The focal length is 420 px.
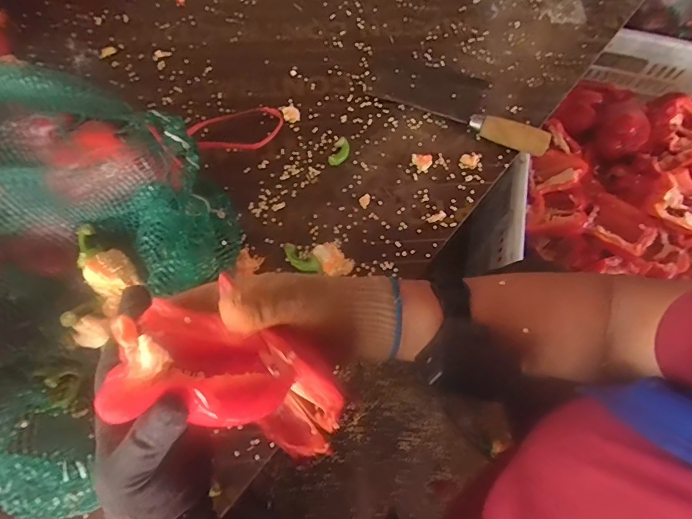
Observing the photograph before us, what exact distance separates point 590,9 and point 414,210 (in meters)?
0.445

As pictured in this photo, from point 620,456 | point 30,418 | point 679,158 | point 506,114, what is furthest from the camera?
point 679,158

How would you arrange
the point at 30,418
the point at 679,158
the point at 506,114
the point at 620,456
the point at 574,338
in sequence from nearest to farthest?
1. the point at 620,456
2. the point at 574,338
3. the point at 30,418
4. the point at 506,114
5. the point at 679,158

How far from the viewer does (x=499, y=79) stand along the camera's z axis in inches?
22.84

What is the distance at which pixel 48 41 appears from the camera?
1.934 feet

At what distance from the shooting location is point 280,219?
1.662 ft

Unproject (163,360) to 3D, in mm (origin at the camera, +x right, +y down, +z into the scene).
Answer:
(-104, 58, 239)

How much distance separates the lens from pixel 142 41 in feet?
1.935

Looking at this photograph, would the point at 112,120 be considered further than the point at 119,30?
No

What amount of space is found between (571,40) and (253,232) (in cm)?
53.4

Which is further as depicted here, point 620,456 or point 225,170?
point 225,170

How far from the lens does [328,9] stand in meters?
0.616

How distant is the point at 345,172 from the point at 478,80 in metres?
0.226

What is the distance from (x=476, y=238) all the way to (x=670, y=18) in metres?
0.671

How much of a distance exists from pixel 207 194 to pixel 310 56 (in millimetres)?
253

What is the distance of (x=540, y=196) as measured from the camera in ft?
2.092

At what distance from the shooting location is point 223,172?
523 millimetres

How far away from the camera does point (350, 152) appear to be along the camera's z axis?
53.5cm

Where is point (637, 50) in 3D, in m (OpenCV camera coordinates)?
(0.519, -0.373, 0.744)

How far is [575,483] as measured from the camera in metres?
0.216

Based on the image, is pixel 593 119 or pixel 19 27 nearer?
pixel 19 27

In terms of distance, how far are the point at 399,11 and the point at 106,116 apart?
43.3 centimetres

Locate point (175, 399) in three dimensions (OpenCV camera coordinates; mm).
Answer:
(-93, 77, 229)
